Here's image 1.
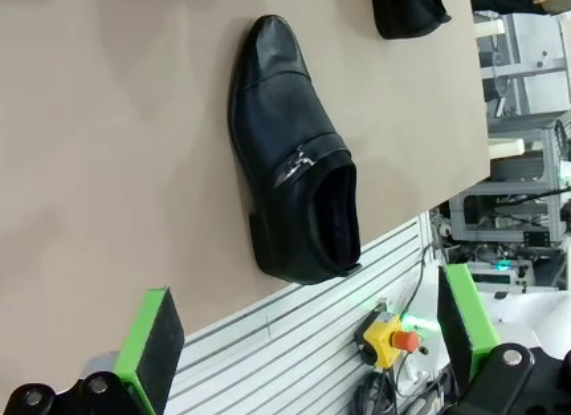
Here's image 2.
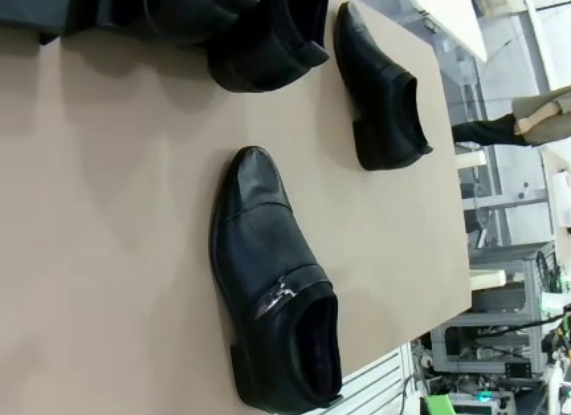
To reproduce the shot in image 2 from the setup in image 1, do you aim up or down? Up.
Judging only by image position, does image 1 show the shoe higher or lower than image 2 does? Higher.
